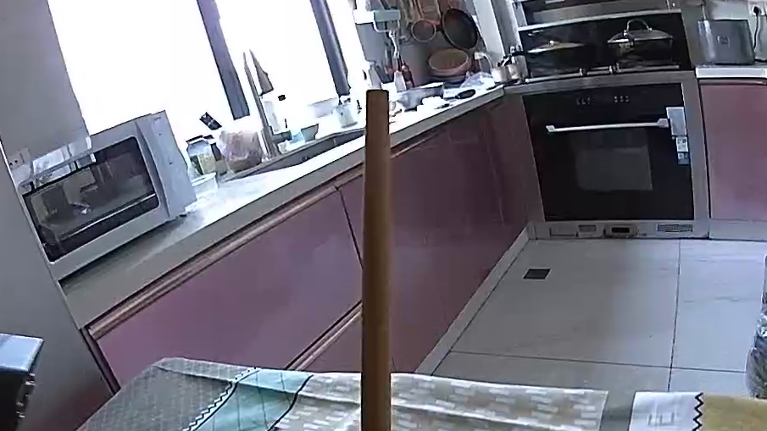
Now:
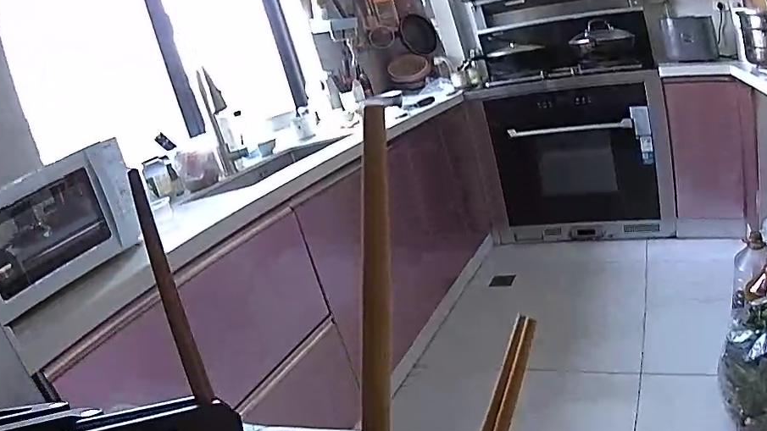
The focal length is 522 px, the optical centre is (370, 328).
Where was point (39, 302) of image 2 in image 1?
[89, 263]
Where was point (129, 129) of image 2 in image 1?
[177, 104]
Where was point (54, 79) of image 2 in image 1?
[102, 55]
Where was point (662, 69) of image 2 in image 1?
[698, 71]
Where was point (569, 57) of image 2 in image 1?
[608, 56]
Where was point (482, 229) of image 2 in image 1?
[518, 223]
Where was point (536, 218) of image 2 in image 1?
[572, 214]
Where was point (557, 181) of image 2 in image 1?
[593, 178]
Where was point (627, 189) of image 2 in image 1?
[662, 188]
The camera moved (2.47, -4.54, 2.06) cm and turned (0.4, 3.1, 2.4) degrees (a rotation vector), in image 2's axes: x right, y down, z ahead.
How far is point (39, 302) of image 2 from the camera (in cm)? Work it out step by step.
Match in image 1: (89, 263)
Lens distortion: too large to triangulate
Depth ≈ 92.9 cm
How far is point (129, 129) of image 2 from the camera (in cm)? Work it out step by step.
Match in image 1: (177, 104)
Lens distortion: too large to triangulate
Depth ≈ 156.7 cm
